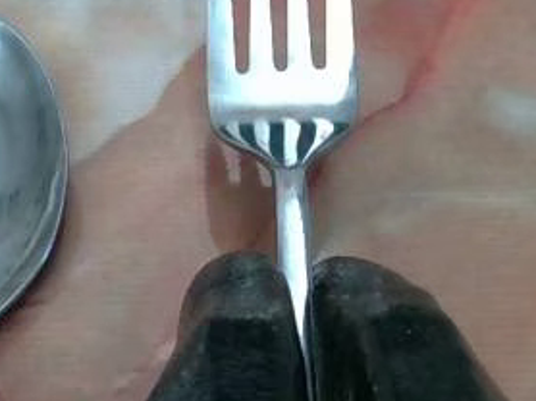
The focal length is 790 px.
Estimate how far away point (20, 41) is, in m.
0.130
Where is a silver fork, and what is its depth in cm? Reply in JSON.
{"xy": [288, 114], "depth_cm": 13.6}
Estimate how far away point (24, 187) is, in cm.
11.7
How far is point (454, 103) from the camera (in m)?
0.139
